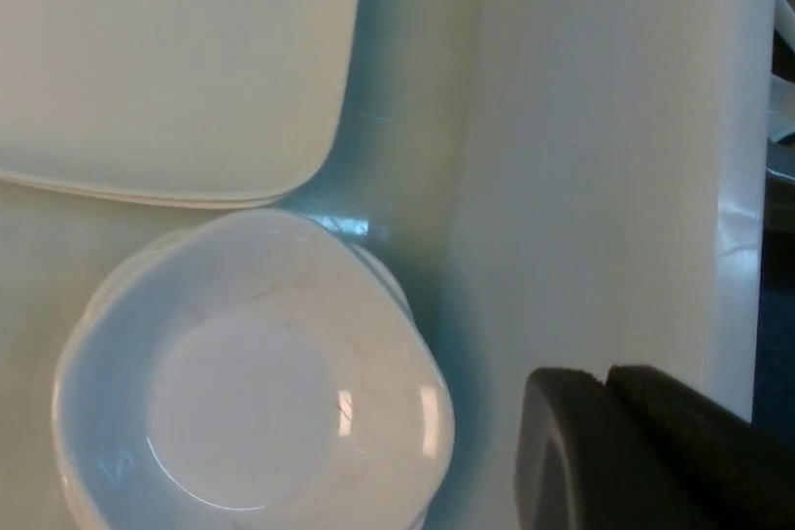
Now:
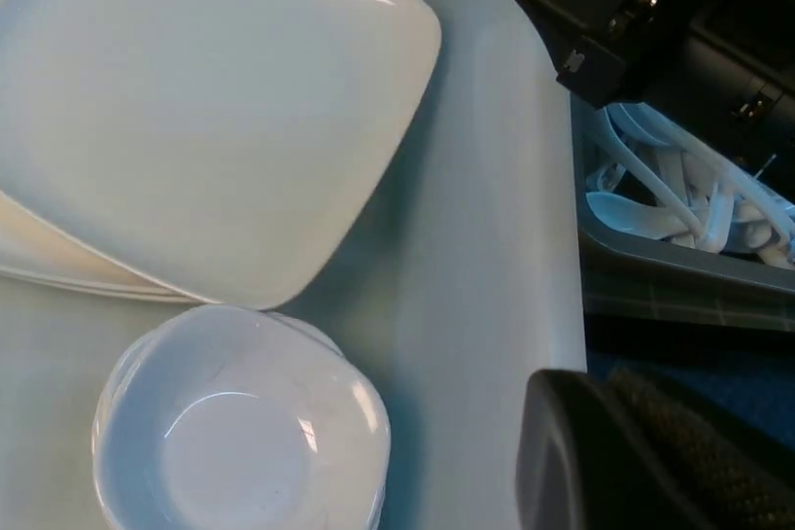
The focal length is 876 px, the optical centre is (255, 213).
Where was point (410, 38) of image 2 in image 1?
out of view
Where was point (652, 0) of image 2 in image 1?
moved
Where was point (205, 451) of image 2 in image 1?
[201, 419]
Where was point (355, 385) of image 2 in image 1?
[403, 343]
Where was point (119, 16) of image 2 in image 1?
out of view
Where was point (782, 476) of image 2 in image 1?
on the gripper
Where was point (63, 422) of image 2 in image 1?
[15, 359]
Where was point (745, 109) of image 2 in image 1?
moved
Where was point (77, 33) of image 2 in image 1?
out of view
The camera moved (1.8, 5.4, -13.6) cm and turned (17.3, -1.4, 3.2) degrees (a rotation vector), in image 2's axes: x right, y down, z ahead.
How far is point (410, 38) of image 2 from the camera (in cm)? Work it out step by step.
Same point in image 1: out of view, so can't triangulate
Estimated depth ≈ 53.3 cm
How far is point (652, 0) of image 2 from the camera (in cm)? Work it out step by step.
Same point in image 1: it moved, so can't triangulate
Estimated depth ≈ 32.2 cm
